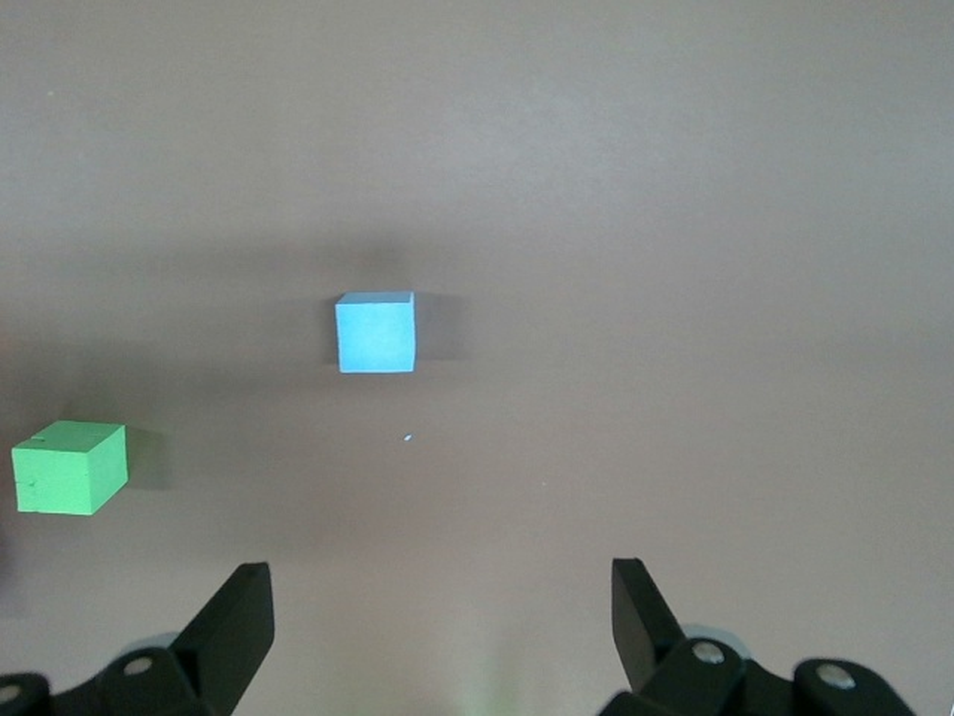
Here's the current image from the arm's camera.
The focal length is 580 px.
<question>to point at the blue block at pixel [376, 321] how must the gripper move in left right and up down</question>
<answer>left by 2.8 inches / up by 2.2 inches</answer>
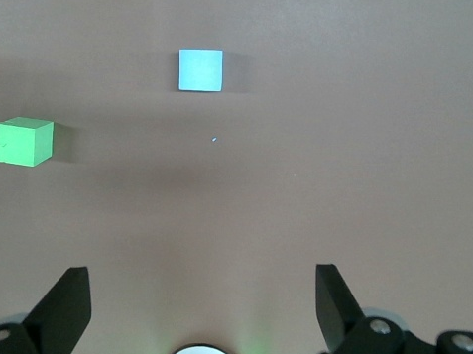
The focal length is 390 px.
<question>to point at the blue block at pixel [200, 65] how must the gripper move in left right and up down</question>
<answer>left by 1.0 inches / up by 4.3 inches</answer>
